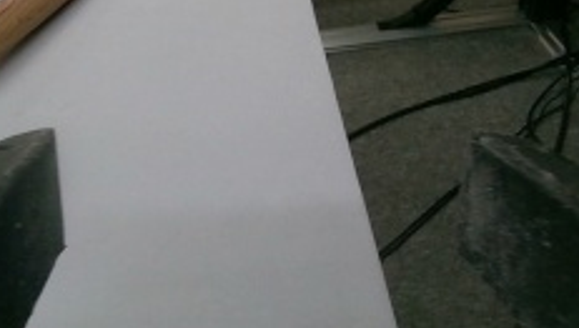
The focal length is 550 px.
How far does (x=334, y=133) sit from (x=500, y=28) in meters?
1.317

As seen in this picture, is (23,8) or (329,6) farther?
(329,6)

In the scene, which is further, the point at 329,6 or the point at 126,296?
the point at 329,6

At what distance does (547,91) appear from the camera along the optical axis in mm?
1196

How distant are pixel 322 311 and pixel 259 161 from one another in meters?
0.055

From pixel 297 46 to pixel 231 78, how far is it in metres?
0.031

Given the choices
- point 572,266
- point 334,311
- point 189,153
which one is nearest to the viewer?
point 572,266

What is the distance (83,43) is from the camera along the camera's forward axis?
0.232 metres

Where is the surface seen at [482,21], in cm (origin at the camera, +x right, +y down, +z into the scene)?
(46.3, -34.9, 137.6)

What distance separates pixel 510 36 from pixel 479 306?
734mm

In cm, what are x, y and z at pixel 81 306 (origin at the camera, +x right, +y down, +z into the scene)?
(-5.6, 3.9, 14.2)

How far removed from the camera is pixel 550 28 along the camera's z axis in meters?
1.339

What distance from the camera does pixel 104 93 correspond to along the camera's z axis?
0.674 ft

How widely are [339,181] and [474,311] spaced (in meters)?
0.778

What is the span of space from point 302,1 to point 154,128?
0.310 ft

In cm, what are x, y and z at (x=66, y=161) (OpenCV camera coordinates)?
(-7.8, -0.1, 18.2)

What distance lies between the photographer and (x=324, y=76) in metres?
0.202

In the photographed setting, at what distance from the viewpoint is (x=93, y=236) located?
0.158 metres

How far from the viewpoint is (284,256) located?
149 mm

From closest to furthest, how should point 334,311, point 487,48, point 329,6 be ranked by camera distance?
point 334,311 < point 487,48 < point 329,6

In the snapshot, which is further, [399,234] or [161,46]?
[399,234]

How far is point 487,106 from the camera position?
3.903 feet

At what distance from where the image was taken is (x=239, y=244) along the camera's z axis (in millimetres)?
153
